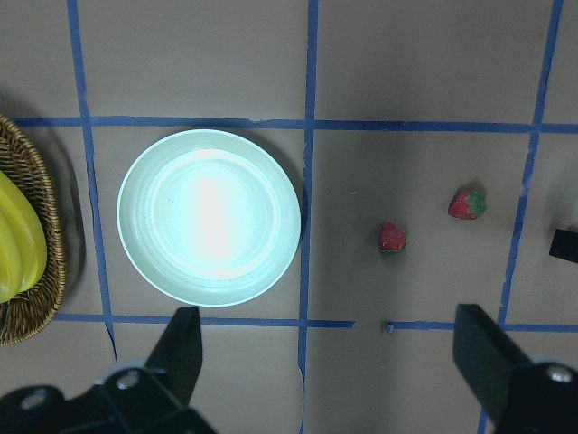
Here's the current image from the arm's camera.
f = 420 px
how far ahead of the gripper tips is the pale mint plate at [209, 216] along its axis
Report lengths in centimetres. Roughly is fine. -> About 31 centimetres, forward only.
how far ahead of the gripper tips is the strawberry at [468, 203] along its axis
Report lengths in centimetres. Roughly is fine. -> About 29 centimetres, forward only.
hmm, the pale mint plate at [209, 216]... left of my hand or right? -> I'm going with left.
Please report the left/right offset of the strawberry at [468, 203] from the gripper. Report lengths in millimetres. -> Approximately 161 millimetres to the right.
